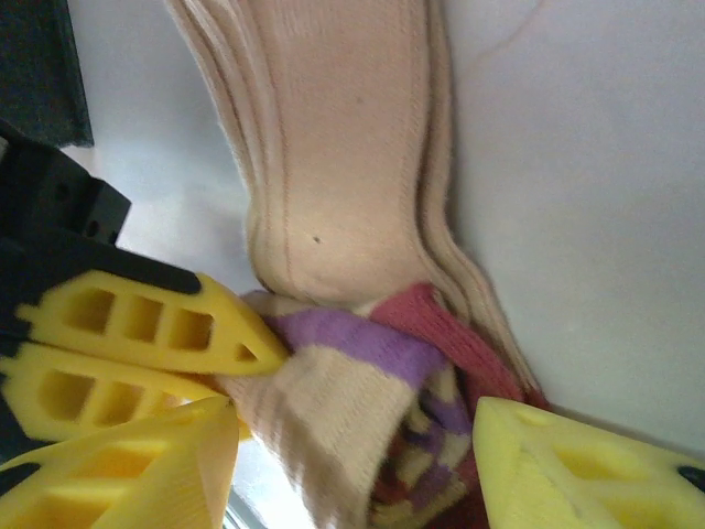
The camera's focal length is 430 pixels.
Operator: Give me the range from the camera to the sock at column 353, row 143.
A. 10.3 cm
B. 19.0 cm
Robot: A
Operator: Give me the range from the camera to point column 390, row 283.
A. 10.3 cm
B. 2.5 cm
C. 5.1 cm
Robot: A
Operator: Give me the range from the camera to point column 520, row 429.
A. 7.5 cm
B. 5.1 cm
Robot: A
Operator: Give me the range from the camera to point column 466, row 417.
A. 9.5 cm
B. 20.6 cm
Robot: A
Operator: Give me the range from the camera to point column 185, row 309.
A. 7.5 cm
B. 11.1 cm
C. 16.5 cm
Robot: B
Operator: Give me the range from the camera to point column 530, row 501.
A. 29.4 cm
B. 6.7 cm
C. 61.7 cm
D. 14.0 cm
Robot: B
